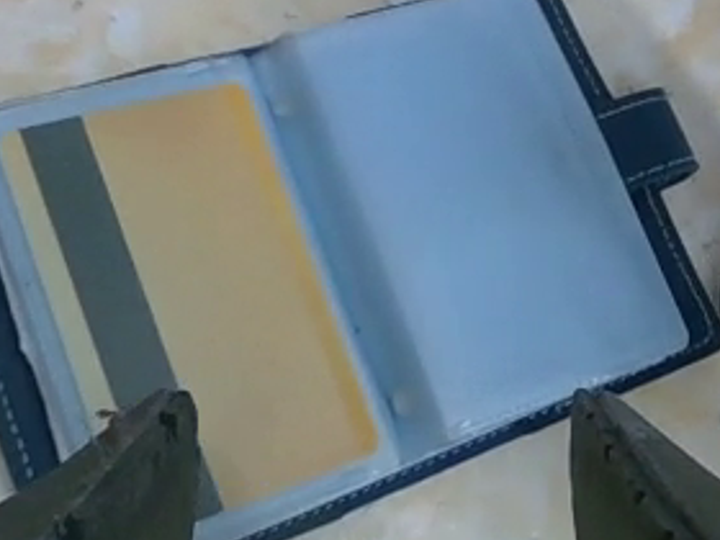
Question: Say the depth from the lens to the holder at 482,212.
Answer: Approx. 0.242 m.

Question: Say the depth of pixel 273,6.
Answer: Approx. 0.261 m.

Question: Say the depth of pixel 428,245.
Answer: Approx. 0.238 m.

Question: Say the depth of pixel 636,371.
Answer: Approx. 0.246 m.

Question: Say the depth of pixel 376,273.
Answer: Approx. 0.235 m.

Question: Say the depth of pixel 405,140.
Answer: Approx. 0.243 m.

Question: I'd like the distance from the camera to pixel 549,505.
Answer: Approx. 0.243 m.

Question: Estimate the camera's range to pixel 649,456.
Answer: Approx. 0.116 m.

